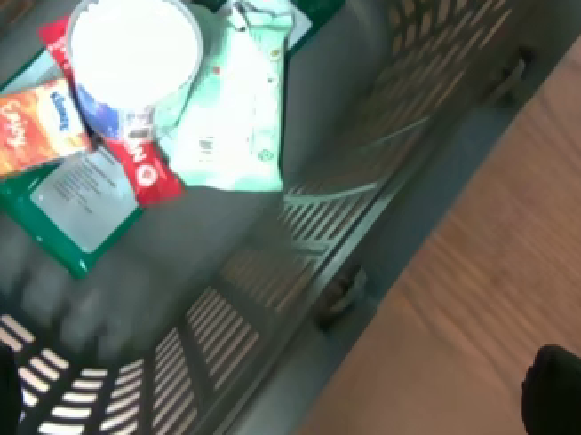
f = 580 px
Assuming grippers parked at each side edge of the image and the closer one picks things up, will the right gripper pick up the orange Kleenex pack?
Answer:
no
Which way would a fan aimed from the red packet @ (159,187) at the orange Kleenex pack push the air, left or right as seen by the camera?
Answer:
left
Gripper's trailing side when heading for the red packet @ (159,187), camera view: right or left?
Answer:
right
